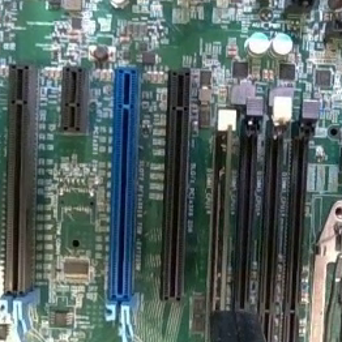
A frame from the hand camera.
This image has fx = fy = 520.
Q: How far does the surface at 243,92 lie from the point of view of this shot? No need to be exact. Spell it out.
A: twenty-one centimetres
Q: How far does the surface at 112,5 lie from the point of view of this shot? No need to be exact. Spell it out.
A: twenty-one centimetres
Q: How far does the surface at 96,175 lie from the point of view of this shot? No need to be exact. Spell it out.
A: twenty-one centimetres
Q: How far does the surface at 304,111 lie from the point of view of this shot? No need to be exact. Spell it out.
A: nineteen centimetres
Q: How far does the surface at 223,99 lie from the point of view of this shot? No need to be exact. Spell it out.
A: twenty-one centimetres
